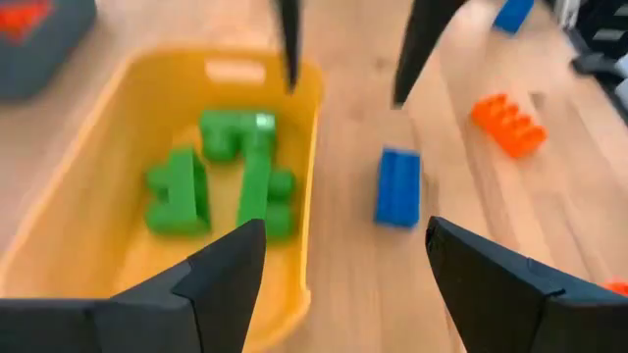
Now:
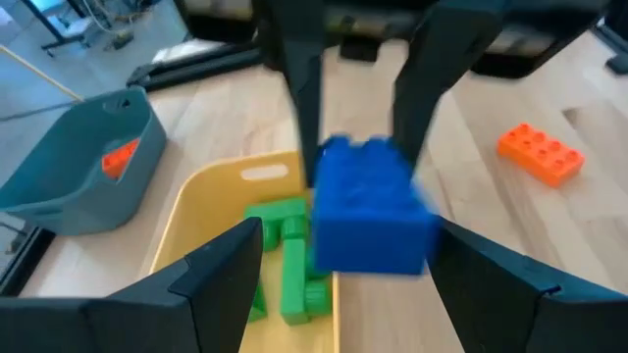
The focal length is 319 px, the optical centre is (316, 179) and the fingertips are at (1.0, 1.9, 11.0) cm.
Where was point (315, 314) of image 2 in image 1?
[273, 236]
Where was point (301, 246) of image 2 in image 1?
[267, 163]
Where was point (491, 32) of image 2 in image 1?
out of view
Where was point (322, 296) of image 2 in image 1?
[285, 219]
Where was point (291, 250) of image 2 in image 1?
[256, 166]
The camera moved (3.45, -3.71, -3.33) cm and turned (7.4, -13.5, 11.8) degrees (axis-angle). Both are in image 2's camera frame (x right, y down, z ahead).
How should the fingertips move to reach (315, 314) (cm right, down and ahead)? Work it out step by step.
In image 1: (273, 236)
Lens distortion: small
Without the rotation = (273, 236) rotated by (-7.4, 13.5, -11.8) degrees = (365, 280)
Shift in x = 365 − 315 = 50 px
Pixels from centre = 365 − 316 = 49 px
Depth = (focal length × move right − pixels from centre × move ahead) ÷ shift = (319 × 3.45 − 49 × (-3.33)) ÷ 50 = (1100.55 − (-163.17)) ÷ 50 = 1263.72 ÷ 50 = 25.3 cm
Right of the camera = (x − centre x) × depth ÷ focal length = (315 − 316) × 25.3 ÷ 319 = -0.1 cm
Down from the camera = (y − centre y) × depth ÷ focal length = (314 − 179) × 25.3 ÷ 319 = 10.7 cm
Offset = (right, down, depth) − fingertips = (-0.1, 10.7, 25.3) − (1.0, 1.9, 11.0) = (-1.1, 8.8, 14.3) cm
Between the fingers? no
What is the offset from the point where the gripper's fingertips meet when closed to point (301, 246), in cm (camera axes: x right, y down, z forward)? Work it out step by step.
In image 1: (267, 163)
Lens distortion: small
Without the rotation = (267, 163) rotated by (-7.4, 13.5, -11.8) degrees = (344, 207)
Shift in x = 344 − 301 = 43 px
Pixels from centre = 344 − 316 = 28 px
Depth = (focal length × move right − pixels from centre × move ahead) ÷ shift = (319 × 3.45 − 28 × (-3.33)) ÷ 43 = (1100.55 − (-93.24)) ÷ 43 = 1193.79 ÷ 43 = 27.8 cm
Right of the camera = (x − centre x) × depth ÷ focal length = (301 − 316) × 27.8 ÷ 319 = -1.3 cm
Down from the camera = (y − centre y) × depth ÷ focal length = (246 − 179) × 27.8 ÷ 319 = 5.8 cm
Offset = (right, down, depth) − fingertips = (-1.3, 5.8, 27.8) − (1.0, 1.9, 11.0) = (-2.3, 3.9, 16.8) cm
Between the fingers? no
